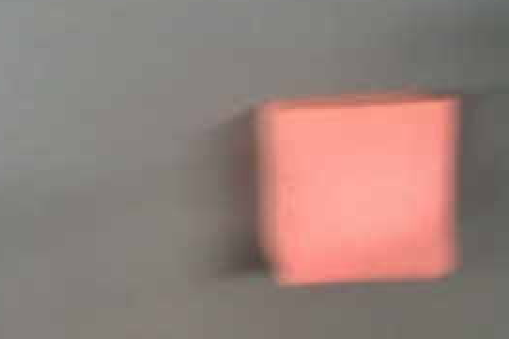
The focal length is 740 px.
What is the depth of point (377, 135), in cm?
26.1
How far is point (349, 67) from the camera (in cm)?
29.9
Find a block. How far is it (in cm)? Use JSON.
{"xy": [356, 188], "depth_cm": 26.6}
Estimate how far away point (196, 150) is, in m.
0.310
